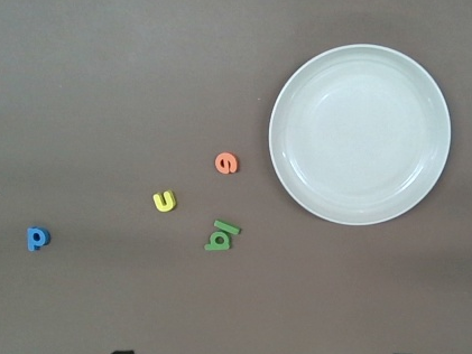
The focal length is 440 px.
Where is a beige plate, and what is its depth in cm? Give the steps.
Location: (360, 134)
Endpoints: (268, 134), (451, 134)
Size in pixels = 451 - 268 = 183 px
Actual size ≈ 19.9 cm
Distance = focal length × actual size / size in pixels = 440 × 19.9 / 183 = 47.8 cm
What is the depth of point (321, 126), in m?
0.50
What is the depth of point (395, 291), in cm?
54.4
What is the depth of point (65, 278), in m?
0.59
